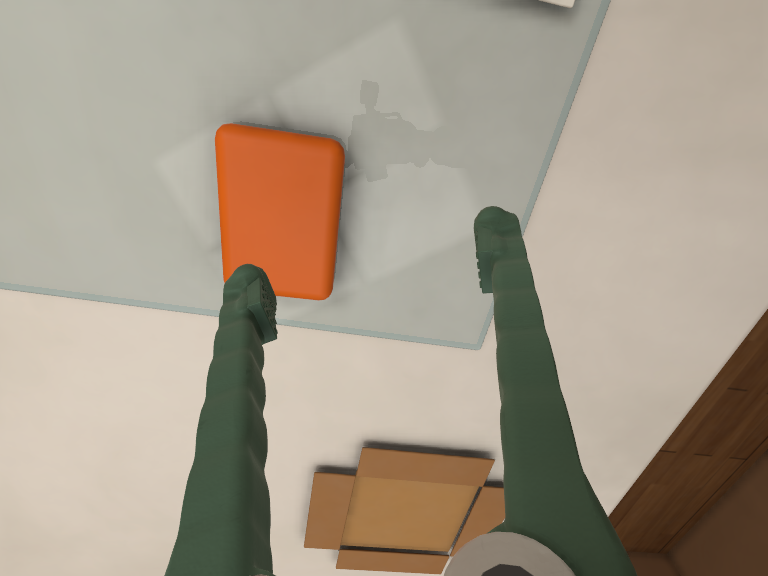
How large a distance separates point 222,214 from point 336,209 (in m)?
0.084

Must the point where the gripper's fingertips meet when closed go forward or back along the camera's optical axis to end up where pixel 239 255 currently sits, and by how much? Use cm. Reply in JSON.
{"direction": "forward", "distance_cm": 10.9}

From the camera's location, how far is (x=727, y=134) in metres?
0.282

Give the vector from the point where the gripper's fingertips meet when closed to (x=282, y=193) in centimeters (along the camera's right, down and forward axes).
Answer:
(-6.7, -5.4, 8.9)

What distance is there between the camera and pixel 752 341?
1338 millimetres

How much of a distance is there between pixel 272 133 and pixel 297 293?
0.399 feet

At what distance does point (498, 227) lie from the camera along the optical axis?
5.80 inches

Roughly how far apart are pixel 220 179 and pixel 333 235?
88 mm

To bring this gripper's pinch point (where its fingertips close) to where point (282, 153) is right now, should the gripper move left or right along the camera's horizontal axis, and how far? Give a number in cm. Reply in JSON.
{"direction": "left", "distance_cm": 6.3}

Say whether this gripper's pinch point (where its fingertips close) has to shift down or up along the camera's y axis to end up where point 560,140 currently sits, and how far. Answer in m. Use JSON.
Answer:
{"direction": "up", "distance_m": 0.099}

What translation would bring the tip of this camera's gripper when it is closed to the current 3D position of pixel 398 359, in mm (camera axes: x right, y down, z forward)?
(21, 87, 199)

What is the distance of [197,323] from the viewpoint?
1.128 ft

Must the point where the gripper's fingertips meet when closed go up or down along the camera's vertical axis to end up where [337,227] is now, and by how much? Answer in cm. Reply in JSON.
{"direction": "up", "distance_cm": 3.3}

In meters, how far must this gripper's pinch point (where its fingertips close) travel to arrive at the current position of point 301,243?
0.123

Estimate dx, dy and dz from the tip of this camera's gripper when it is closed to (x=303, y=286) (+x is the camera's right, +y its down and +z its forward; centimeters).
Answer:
(-5.9, 1.3, 12.4)

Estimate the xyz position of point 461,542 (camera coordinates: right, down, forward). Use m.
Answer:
(0.109, 0.357, 0.511)

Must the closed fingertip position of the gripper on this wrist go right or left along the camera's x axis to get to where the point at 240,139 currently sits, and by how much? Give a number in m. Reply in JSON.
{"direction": "left", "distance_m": 0.090}

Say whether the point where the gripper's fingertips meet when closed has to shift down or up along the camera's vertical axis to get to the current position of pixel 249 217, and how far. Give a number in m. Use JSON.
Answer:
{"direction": "up", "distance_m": 0.038}

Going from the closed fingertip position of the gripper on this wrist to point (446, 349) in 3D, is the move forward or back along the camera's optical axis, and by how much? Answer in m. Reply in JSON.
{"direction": "forward", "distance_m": 0.196}

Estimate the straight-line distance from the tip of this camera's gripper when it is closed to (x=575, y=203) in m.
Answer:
0.218
